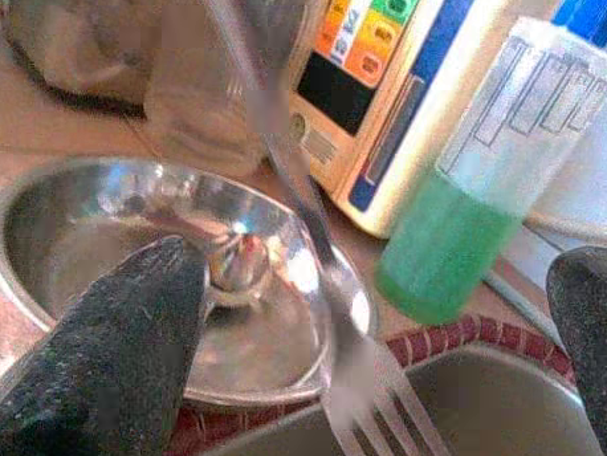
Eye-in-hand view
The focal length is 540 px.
Q: Straight-line distance, the spot at pixel (221,151) to the spoon at (237,268)? Answer in a sentence.
A: A string stretched from the spot at pixel (221,151) to the spoon at (237,268) would measure 0.123 metres.
Q: distance from camera to the spoon at (237,268)? Answer in a sentence.
A: From where the picture was taken, the spoon at (237,268) is about 0.262 metres away.
Q: Compared with the spot at pixel (326,131), is the spot at pixel (203,279) closer to the camera?
A: yes
Q: What is the distance between the camera and the spot at pixel (221,151)? Answer in a sentence.
A: From the look of it, the spot at pixel (221,151) is 0.360 metres from the camera.
Q: Depth check: which is nearer the camera, the spot at pixel (443,253) or the spot at pixel (158,101)? Answer in a sentence.
A: Of the two, the spot at pixel (443,253) and the spot at pixel (158,101), the one nearest the camera is the spot at pixel (443,253).
Q: Estimate the distance that separates the spot at pixel (225,137) and the spot at pixel (443,253). Answer in a sentence.
A: The spot at pixel (225,137) and the spot at pixel (443,253) sit about 0.168 metres from each other.
Q: distance camera the spot at pixel (304,96)
Answer in a sentence.
A: The range from the camera to the spot at pixel (304,96) is 0.370 metres.
Q: Give me the depth of the spot at pixel (225,137). Answer in a sentence.
A: From the look of it, the spot at pixel (225,137) is 0.366 metres from the camera.
